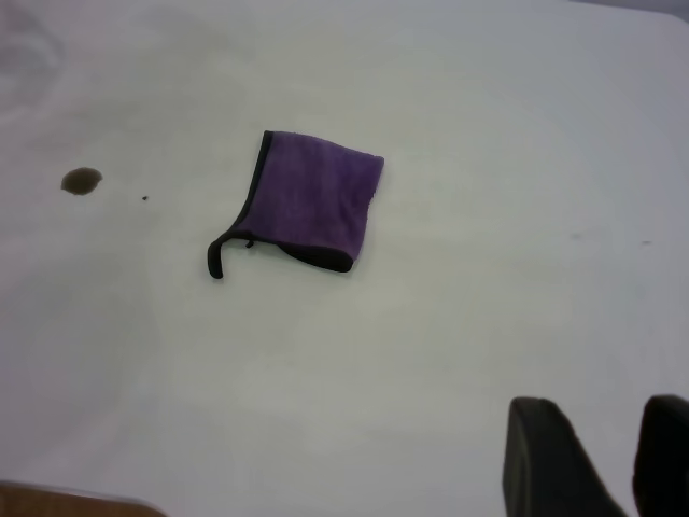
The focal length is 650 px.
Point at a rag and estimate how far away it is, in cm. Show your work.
Location: (312, 201)
Opposite edges: (245, 202), (364, 234)
Span in pixels = √((364 − 245)² + (234 − 202)²) = 123 px
True span ≈ 10.8 cm
Depth = focal length × true span ÷ span in pixels = 650 × 10.8 ÷ 123 = 57.1 cm
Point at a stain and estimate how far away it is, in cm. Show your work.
Location: (81, 182)
Opposite edges: (66, 174), (96, 187)
Span in pixels = √((96 − 66)² + (187 − 174)²) = 33 px
True span ≈ 3.0 cm
Depth = focal length × true span ÷ span in pixels = 650 × 3.0 ÷ 33 = 59.1 cm
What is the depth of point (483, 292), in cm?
53.8
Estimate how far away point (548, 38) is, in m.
0.698
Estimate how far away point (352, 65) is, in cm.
66.7
